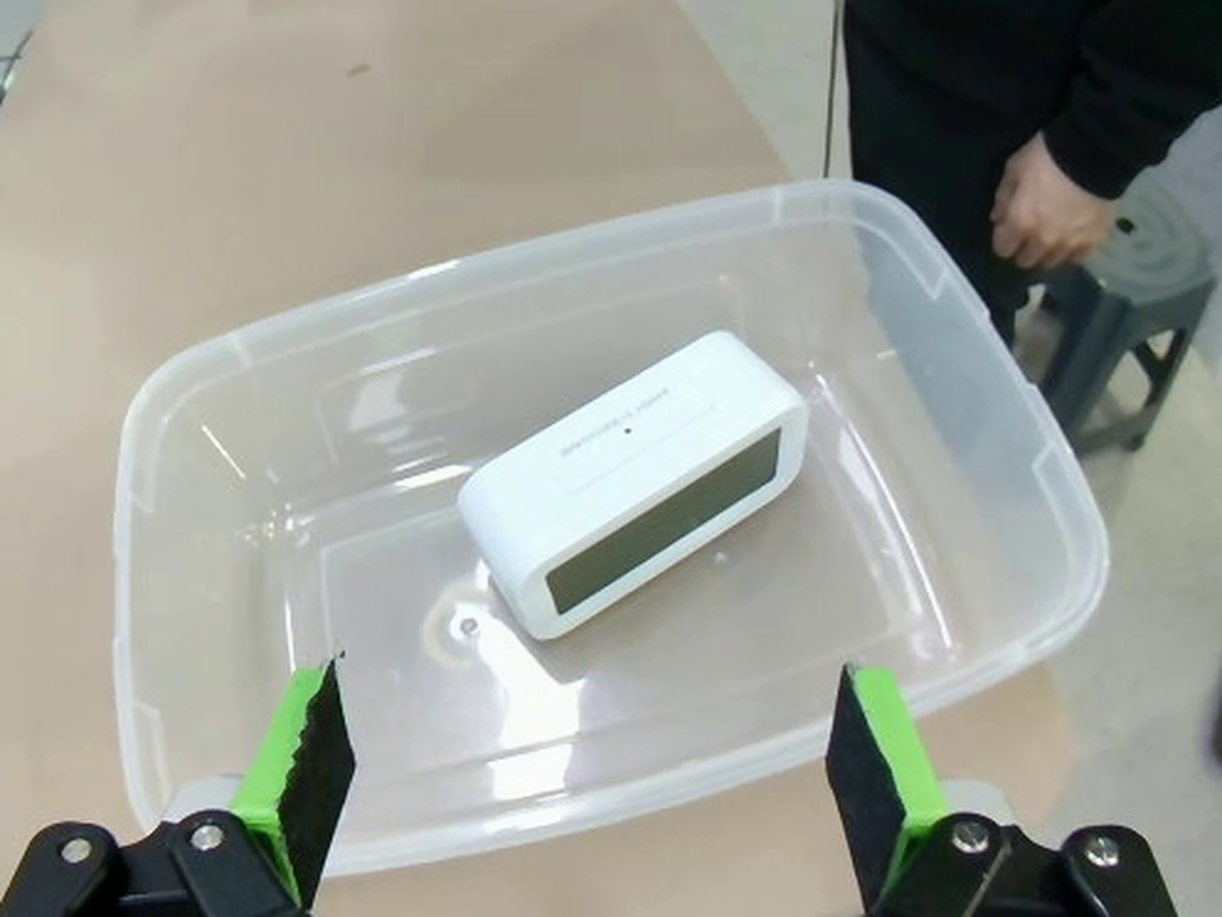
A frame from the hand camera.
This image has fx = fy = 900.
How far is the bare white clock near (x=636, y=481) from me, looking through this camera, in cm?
31.9 cm
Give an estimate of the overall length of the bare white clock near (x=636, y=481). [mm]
133 mm
